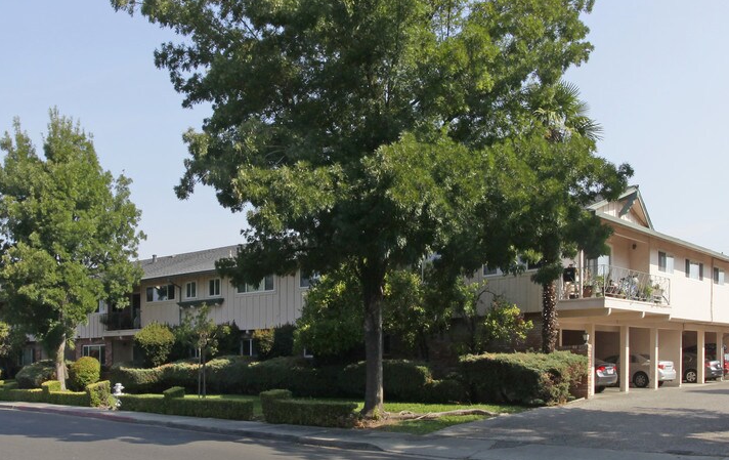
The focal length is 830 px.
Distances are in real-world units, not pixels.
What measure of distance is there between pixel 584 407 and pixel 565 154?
24.2 ft

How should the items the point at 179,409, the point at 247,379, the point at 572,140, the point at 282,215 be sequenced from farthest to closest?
the point at 247,379 → the point at 179,409 → the point at 572,140 → the point at 282,215

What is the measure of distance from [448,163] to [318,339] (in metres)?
12.3

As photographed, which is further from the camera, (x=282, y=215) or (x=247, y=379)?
(x=247, y=379)

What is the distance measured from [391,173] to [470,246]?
2.43 metres

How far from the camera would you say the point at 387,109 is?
17219 millimetres

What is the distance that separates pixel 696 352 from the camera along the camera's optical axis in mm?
35816

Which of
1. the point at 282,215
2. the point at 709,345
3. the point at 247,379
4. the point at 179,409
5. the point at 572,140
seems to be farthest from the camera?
the point at 709,345

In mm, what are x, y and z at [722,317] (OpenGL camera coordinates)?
(14476, -3518, -33939)

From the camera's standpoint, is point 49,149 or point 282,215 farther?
point 49,149

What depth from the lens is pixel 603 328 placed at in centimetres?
2985

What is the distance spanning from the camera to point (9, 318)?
3322 cm

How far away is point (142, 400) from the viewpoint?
1006 inches

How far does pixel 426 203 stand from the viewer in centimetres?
1514

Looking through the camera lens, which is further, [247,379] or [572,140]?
[247,379]

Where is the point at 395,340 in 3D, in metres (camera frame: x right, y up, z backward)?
(1.05, -3.72, -28.11)

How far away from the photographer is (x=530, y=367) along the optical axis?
21324mm

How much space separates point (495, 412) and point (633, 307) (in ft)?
24.5

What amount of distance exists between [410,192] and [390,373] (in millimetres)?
10673

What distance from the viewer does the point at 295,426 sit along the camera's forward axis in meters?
19.4

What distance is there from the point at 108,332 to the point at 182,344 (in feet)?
28.7

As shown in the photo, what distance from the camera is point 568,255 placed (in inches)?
747

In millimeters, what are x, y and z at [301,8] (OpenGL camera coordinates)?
(-1236, 4339, -16314)
